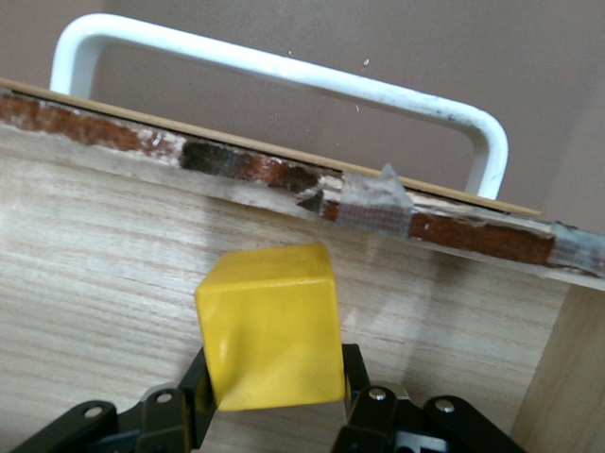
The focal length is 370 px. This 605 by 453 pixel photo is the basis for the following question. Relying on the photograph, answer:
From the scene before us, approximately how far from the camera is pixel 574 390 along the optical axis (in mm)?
157

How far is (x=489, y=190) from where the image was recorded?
5.18 inches

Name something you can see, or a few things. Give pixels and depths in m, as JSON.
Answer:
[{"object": "block", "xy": [271, 326], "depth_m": 0.125}, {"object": "handle", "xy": [284, 71], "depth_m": 0.125}]

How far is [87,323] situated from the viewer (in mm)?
175

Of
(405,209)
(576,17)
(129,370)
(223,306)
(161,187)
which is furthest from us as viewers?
(576,17)

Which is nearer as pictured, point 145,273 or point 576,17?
point 145,273

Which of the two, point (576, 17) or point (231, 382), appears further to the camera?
point (576, 17)

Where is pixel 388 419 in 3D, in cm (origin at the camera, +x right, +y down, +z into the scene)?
(2.3, 5.3, 10.1)

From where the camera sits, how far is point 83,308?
0.173 meters

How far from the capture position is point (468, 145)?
272mm

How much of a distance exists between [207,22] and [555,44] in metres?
0.245

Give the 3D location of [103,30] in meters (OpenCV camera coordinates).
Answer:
(-0.069, -0.067, 0.123)

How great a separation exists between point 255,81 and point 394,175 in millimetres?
192

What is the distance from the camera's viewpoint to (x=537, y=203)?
282 millimetres

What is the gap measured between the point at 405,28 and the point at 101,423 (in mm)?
277

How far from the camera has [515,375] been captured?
0.176 metres

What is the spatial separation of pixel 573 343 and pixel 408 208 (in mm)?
126

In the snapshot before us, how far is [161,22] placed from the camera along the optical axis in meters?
0.255
